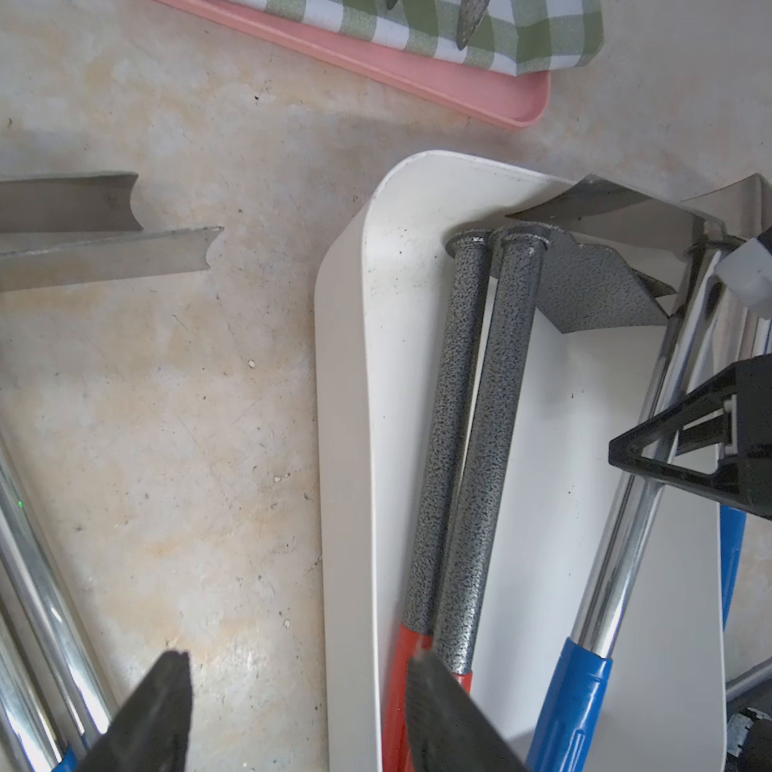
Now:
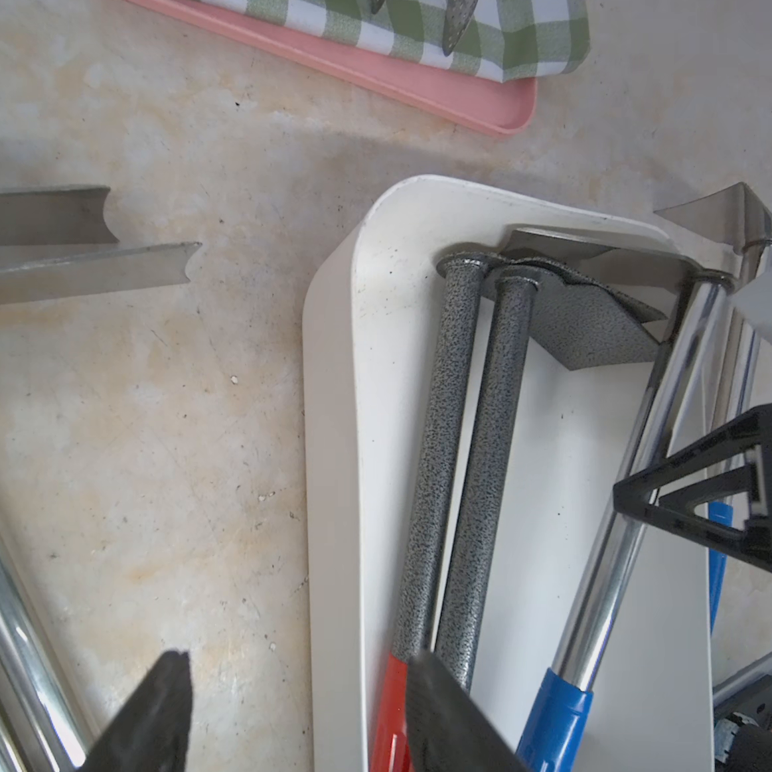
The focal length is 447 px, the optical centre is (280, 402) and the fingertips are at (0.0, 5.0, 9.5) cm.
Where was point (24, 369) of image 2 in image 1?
[53, 350]
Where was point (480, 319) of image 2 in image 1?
[490, 299]
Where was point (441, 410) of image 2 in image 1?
[450, 386]
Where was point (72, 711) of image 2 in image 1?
[97, 675]
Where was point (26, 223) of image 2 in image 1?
[56, 210]
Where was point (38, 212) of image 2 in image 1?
[67, 200]
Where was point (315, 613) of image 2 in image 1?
[328, 589]
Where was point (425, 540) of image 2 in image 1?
[434, 512]
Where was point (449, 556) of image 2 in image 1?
[454, 528]
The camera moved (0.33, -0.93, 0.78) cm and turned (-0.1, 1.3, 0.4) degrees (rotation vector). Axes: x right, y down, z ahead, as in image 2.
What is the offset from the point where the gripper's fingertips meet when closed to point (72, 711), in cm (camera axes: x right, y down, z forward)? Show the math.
In image 1: (97, 675)
Lens distortion: small
With the camera's turn undone = (97, 675) rotated by (0.1, -1.3, -0.4) degrees = (87, 678)
Shift in y = 678 - 711 = -33 px
Pixels from centre = 678 - 402 = 276 px
Depth = (focal length · move down - pixels from centre · move ahead) / shift = (447 · (-0.93) - 276 · 0.78) / (-33) = (-415.71 - 215.28) / (-33) = -630.99 / (-33) = 19.1 cm
Right of the camera ≈ -8.9 cm
Down from the camera ≈ 12.4 cm
From the fingertips = (right, down, depth) - fingertips = (-8.9, 12.4, 19.1) - (0.0, 5.0, 9.5) = (-8.9, 7.4, 9.6) cm
Is that point where the fingertips would close? no
